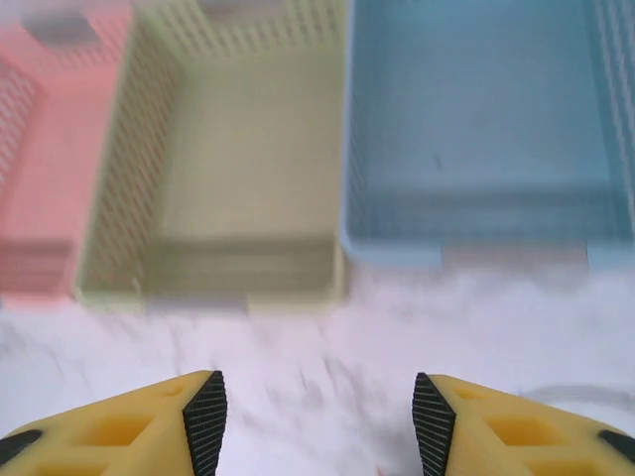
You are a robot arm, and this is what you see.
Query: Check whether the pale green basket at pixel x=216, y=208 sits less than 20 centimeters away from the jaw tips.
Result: No.
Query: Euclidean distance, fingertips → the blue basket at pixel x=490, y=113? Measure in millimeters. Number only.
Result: 329
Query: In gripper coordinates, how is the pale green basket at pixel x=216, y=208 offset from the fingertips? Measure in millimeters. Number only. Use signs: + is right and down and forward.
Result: [-101, 66, 289]
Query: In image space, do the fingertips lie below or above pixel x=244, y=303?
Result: Below.
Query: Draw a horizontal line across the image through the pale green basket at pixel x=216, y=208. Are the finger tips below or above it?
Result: Below.
